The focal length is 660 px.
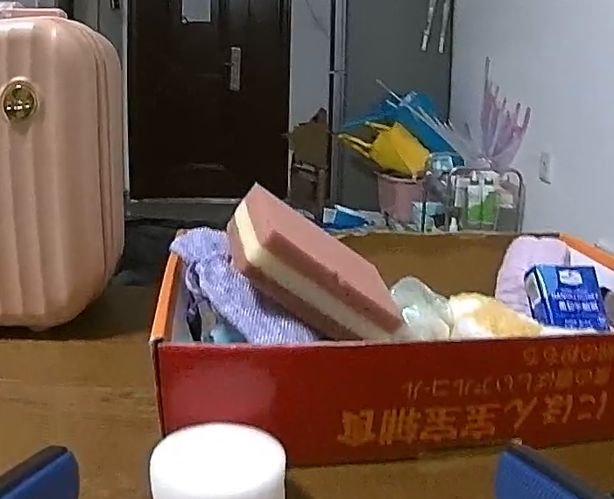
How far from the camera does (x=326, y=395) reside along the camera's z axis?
31.2 cm

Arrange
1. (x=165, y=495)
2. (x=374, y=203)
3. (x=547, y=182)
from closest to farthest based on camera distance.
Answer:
1. (x=165, y=495)
2. (x=547, y=182)
3. (x=374, y=203)

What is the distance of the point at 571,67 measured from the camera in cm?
168.3

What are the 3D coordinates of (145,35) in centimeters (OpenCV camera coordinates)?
(-118.8, -160.6, 461.8)

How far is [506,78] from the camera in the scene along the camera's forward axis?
2.238m

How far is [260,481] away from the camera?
0.265m

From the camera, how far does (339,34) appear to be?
294.0 centimetres

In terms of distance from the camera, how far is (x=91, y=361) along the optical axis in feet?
1.440

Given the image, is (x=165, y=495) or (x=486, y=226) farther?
(x=486, y=226)

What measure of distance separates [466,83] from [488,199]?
978 mm

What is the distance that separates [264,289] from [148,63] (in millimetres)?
4695

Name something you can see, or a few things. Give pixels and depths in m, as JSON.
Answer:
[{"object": "box", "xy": [431, 397], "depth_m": 0.320}, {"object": "tabletop", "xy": [29, 397], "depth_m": 0.384}]

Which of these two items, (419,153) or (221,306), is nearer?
(221,306)

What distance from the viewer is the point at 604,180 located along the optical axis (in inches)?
59.21

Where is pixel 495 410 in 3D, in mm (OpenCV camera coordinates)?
(99, 84, 328)

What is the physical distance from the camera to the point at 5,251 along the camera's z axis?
0.448 m

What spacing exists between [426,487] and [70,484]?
0.224m

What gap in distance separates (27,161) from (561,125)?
1637mm
